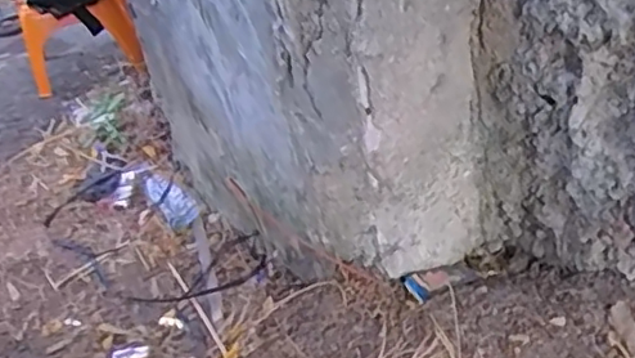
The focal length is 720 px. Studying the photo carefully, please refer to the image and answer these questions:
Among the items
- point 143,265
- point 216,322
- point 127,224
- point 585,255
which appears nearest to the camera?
point 585,255

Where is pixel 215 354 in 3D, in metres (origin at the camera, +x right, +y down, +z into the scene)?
(-0.155, 0.268, 1.132)

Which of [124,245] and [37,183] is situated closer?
[124,245]

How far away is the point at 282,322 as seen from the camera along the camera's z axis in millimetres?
1142

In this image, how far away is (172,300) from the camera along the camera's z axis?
4.220 feet

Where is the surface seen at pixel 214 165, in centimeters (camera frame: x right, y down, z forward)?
(-19.7, -2.6, 140.5)

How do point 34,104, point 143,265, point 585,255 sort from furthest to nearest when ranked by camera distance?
point 34,104, point 143,265, point 585,255

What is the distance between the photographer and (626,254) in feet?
3.152

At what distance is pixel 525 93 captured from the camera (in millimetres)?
976

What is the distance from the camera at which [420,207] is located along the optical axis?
42.23 inches

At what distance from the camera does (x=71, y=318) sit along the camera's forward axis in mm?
1308

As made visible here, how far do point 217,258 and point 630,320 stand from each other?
0.721 metres

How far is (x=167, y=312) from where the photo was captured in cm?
126.4

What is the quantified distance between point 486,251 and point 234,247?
1.519ft

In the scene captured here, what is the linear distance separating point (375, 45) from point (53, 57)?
4.822 feet

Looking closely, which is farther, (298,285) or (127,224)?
(127,224)

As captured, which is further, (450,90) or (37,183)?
(37,183)

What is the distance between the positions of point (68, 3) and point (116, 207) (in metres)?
0.598

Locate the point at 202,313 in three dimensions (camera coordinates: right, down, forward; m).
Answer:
(-0.189, 0.222, 1.228)

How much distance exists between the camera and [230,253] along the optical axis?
1.343 metres

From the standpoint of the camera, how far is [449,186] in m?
1.089

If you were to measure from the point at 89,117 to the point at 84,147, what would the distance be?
13.1 centimetres

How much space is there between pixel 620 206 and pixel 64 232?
1081 mm
